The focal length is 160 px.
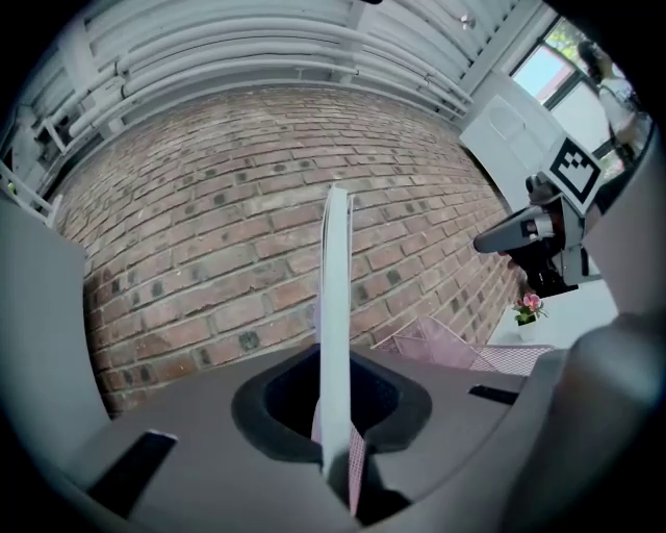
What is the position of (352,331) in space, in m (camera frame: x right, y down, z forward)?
(0.045, 0.139, 0.326)

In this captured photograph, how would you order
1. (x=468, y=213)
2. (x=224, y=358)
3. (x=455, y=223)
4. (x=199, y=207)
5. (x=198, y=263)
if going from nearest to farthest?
(x=224, y=358) < (x=198, y=263) < (x=199, y=207) < (x=455, y=223) < (x=468, y=213)

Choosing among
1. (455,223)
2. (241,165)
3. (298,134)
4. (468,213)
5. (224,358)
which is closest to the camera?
(224,358)

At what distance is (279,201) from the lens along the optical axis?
0.375m

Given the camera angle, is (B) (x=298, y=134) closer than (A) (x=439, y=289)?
No

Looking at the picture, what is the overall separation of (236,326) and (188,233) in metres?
0.252

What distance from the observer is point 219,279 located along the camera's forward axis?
0.291m

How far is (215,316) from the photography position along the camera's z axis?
269 millimetres

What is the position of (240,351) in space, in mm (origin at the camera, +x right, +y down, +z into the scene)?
(-178, 165, 264)

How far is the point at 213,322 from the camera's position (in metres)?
0.266

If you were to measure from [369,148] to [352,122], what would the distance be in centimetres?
22.3

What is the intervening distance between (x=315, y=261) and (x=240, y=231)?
189 millimetres

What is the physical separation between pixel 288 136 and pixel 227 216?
381mm

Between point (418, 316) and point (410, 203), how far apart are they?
376 mm

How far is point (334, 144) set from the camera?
1.632 ft

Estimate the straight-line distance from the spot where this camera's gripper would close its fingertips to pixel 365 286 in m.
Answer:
0.264

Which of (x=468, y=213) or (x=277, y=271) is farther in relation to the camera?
(x=468, y=213)

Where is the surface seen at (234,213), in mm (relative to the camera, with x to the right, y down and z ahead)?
(-236, -131, 338)

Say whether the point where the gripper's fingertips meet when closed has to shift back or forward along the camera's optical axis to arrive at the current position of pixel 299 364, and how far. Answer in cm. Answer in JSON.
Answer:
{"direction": "back", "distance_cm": 3.0}

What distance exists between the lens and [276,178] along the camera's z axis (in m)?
0.394

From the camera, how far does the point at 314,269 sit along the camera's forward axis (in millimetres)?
347

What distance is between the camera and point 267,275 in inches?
12.56

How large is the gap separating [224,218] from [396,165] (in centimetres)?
64.4

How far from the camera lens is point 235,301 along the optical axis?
288 millimetres

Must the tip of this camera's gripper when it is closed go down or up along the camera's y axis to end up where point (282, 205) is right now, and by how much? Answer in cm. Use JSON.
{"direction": "up", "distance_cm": 21.0}

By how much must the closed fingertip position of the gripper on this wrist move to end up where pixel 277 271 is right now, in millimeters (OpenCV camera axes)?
(-124, -46, 216)
